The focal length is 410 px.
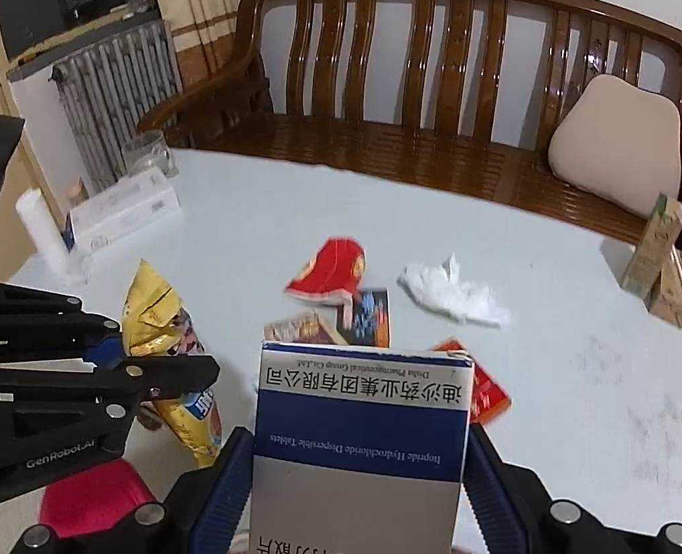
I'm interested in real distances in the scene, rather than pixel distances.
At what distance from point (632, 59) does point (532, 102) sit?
0.410m

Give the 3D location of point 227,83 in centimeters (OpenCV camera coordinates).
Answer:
(-41.8, -72.3, 136.4)

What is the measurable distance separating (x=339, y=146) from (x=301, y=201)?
76.6 cm

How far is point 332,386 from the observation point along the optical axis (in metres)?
0.109

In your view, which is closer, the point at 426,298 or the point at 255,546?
the point at 255,546

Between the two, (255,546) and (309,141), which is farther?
(309,141)

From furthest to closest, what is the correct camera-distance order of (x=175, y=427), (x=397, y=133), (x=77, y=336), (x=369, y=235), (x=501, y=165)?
(x=397, y=133), (x=501, y=165), (x=369, y=235), (x=175, y=427), (x=77, y=336)

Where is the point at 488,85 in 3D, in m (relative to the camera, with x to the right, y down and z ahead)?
(0.474, -0.650, 1.203)

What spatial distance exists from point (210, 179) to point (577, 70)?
119.5 cm

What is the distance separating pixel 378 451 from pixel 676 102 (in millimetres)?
1434

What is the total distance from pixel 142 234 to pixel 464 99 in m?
1.135

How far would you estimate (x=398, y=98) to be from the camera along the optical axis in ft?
4.658

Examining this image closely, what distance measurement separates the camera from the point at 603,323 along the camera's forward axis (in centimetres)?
41.6

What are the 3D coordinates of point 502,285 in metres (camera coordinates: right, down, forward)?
(0.196, 0.006, 0.475)

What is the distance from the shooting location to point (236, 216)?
623mm

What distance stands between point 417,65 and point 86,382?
1453 mm

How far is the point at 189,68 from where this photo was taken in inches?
52.68

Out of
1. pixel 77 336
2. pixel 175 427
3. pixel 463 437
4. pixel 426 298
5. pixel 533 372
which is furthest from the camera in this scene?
pixel 426 298

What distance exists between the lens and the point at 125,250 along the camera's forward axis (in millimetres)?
589

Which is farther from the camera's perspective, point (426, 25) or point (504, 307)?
point (426, 25)

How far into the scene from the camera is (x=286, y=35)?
146.1 centimetres

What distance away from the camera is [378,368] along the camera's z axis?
107mm

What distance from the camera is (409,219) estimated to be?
584 millimetres
